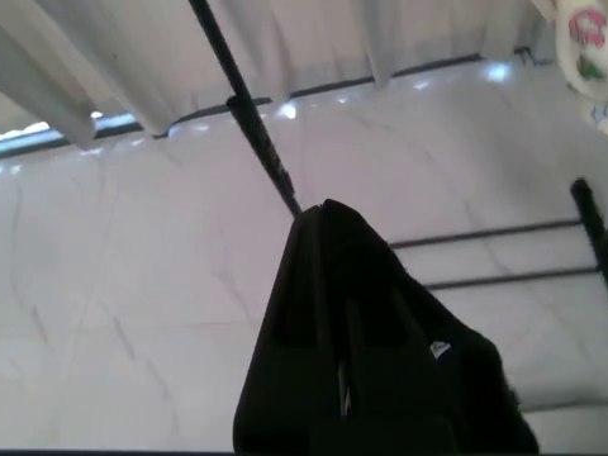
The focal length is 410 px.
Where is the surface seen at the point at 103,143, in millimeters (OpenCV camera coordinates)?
(-897, -376, 1803)

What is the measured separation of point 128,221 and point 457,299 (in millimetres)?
1197

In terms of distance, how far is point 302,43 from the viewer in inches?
59.13

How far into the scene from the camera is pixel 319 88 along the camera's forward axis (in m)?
1.615

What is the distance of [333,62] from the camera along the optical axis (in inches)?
61.43

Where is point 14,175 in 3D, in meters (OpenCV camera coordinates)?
(-1.342, -0.244, 1.846)

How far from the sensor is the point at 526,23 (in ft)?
4.491

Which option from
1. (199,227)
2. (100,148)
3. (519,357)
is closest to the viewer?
(519,357)

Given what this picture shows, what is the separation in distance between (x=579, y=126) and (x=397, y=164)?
0.556 metres

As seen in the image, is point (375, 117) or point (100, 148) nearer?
point (375, 117)

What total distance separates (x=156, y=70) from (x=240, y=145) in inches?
16.93

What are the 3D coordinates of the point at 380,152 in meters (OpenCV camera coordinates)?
(0.265, -0.260, 1.437)

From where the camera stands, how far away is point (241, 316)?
1.273 meters

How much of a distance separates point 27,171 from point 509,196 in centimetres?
198.9

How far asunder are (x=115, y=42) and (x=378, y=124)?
975 mm

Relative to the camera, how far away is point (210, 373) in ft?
3.972

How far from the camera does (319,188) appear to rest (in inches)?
56.40

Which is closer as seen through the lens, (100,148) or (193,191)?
(193,191)

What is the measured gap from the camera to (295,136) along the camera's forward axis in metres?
1.574

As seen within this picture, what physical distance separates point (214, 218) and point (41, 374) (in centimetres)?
78.0

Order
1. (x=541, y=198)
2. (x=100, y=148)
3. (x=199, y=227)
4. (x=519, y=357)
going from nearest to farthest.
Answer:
(x=519, y=357), (x=541, y=198), (x=199, y=227), (x=100, y=148)

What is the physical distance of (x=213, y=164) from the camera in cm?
159.9
